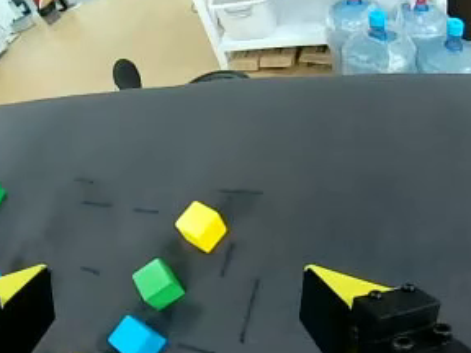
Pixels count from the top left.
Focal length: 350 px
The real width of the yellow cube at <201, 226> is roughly 4.2 cm.
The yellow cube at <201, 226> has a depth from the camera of 29.8 cm.
